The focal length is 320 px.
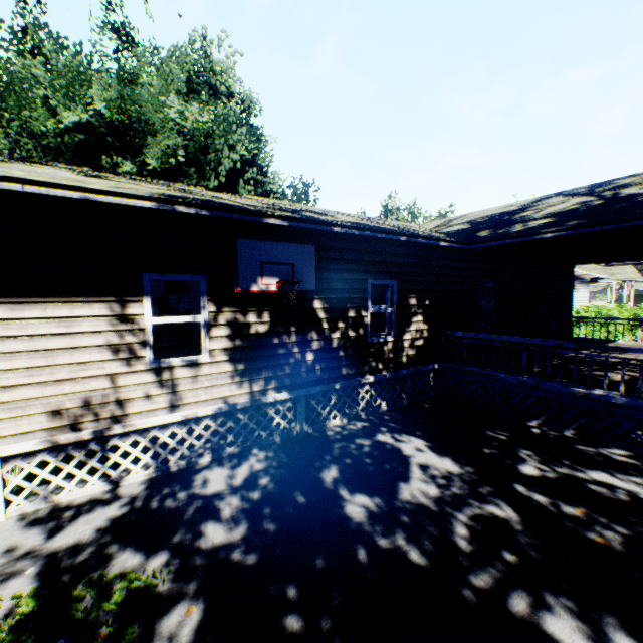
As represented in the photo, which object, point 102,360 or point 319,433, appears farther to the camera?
point 319,433

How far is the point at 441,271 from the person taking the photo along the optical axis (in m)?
9.79

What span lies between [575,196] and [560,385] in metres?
6.06

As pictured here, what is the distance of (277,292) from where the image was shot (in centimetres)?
679

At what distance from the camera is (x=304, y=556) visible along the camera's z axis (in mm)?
3910

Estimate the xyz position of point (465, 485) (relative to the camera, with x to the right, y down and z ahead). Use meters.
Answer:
(2.38, 2.72, 5.32)

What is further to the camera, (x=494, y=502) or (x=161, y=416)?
(x=161, y=416)

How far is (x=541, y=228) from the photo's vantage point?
7.21 m

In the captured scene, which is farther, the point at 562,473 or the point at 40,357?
the point at 562,473

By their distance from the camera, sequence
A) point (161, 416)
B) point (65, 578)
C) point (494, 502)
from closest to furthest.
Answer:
point (65, 578) → point (494, 502) → point (161, 416)

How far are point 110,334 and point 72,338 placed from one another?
1.57ft

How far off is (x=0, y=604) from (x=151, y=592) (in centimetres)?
147

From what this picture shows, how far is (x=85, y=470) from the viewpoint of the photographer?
5.17 meters

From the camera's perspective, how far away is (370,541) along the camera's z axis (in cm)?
414

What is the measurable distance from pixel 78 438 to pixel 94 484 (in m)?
1.11

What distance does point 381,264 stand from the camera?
27.5ft

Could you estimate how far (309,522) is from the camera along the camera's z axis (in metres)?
4.48

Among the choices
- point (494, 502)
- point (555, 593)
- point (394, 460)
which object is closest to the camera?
point (555, 593)

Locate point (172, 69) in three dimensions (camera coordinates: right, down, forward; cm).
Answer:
(-1312, -2214, 2828)

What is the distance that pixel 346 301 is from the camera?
308 inches

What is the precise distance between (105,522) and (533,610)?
5320 mm

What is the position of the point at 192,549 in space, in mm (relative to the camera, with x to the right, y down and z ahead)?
(-1622, 2859, 4039)

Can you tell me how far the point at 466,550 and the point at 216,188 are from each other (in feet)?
95.7
